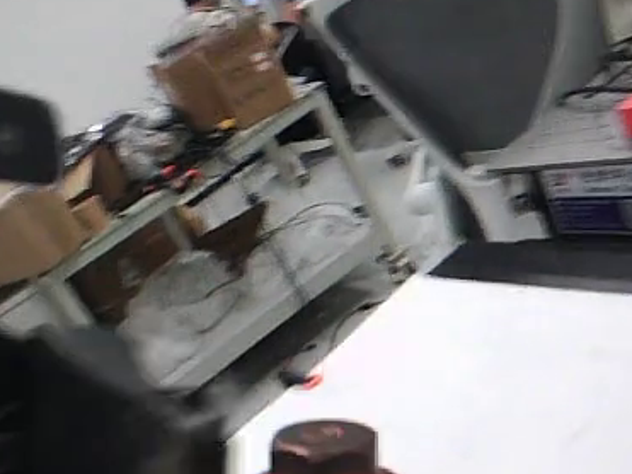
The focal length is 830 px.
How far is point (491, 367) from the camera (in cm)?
64.6
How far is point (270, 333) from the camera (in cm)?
281.4
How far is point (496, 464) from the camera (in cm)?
54.4
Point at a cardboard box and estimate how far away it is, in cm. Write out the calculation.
Pixel: (229, 75)
Edge pixels: (176, 107), (276, 56)
Apparent size = √((276 - 176)² + (107 - 56)²) = 112 px
True size ≈ 33.6 cm
Distance = focal length · true size / apparent size = 830 · 33.6 / 112 = 249.0 cm
